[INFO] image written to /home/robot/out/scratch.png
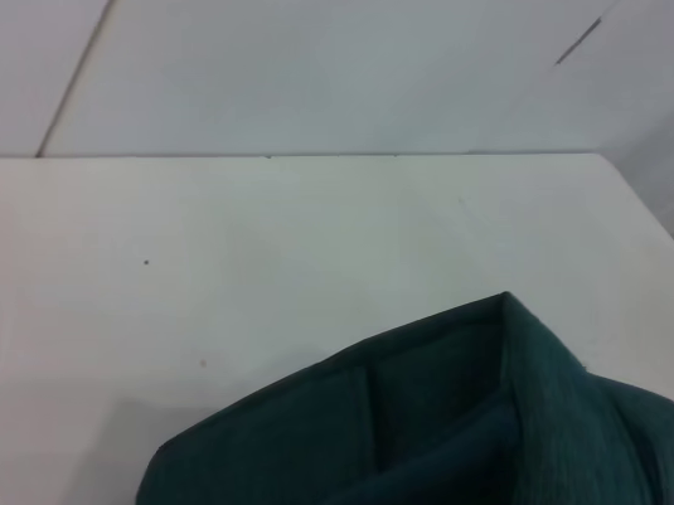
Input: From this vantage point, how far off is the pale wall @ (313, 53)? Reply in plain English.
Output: About 419 mm.
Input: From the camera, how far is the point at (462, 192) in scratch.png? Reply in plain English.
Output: I'd estimate 608 mm.
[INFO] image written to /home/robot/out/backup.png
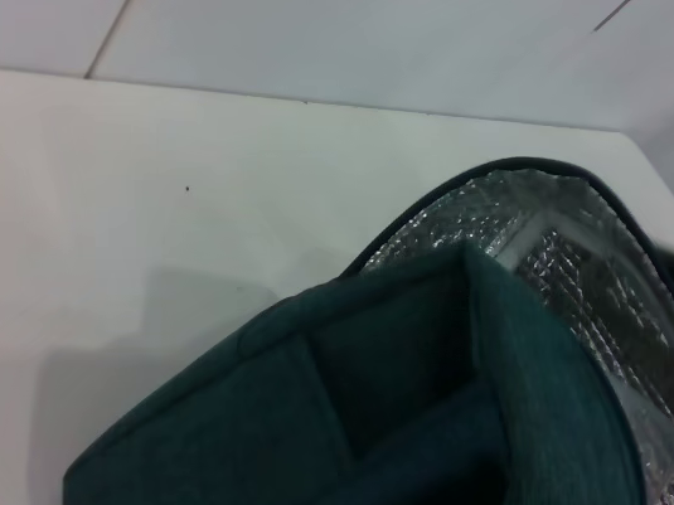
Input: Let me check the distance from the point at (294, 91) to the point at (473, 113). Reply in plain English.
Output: Just about 201 mm.
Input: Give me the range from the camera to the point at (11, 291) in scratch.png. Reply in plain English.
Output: That's 325 mm.
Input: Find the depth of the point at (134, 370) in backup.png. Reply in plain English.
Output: 305 mm.
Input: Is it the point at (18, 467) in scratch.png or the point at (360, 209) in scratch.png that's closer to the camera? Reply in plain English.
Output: That would be the point at (18, 467) in scratch.png.
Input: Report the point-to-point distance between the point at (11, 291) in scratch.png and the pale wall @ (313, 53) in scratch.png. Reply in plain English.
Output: About 199 mm apart.
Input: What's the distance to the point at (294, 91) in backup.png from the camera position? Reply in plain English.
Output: 475 mm, roughly.
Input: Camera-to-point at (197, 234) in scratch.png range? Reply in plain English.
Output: The point at (197, 234) in scratch.png sits about 409 mm away.
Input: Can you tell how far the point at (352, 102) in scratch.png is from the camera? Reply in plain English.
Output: The depth is 485 mm.
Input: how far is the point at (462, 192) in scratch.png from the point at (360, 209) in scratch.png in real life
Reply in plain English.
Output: approx 128 mm
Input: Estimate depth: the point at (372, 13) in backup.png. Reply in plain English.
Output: That's 443 mm.
